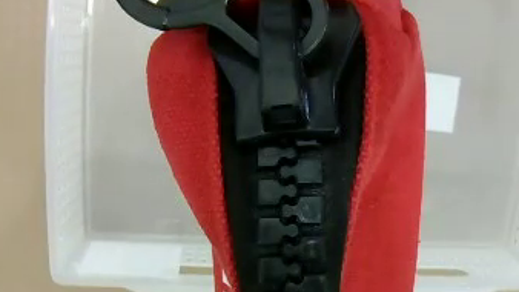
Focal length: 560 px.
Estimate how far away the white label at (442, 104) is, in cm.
49.1
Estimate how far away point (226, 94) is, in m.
0.113
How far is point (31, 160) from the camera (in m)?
0.437
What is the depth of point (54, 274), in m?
0.389
